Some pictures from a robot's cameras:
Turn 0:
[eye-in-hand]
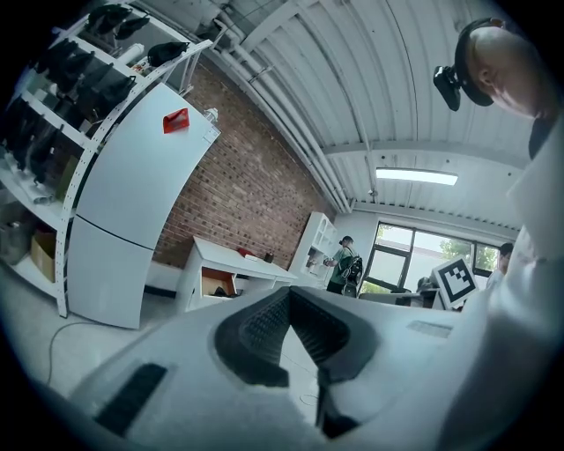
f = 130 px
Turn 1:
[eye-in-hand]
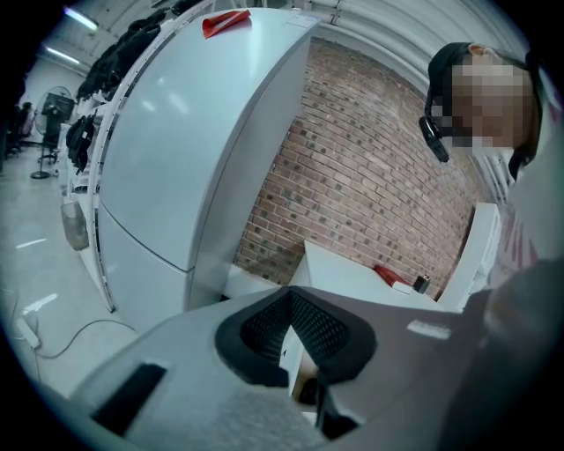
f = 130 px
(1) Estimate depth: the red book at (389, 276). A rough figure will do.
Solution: I'd say 0.7 m.
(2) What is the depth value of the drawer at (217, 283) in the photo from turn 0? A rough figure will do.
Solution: Its depth is about 1.0 m.
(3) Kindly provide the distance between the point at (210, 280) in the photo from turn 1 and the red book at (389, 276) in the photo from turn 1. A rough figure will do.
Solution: Around 1.0 m, point to point.
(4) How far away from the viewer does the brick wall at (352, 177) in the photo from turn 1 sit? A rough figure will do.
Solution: Its depth is about 0.8 m.
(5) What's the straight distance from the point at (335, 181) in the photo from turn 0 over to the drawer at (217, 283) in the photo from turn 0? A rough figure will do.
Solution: Best guess: 2.4 m.
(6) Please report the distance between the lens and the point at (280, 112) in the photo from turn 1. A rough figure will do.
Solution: It's about 0.4 m away.
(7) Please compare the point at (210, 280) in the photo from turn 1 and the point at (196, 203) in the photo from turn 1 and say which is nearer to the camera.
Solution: Should be the point at (196, 203) in the photo from turn 1.
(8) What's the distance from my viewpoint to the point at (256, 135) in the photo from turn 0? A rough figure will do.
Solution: Approximately 1.5 m.
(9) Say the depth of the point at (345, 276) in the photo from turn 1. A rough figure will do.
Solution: Approximately 0.6 m.
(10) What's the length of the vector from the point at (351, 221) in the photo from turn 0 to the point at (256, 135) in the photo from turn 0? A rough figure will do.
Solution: The distance is about 3.0 m.
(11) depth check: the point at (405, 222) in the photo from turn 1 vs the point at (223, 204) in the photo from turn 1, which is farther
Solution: I'd go with the point at (405, 222) in the photo from turn 1.
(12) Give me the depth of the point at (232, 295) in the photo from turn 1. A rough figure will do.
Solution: Somewhere near 0.9 m.
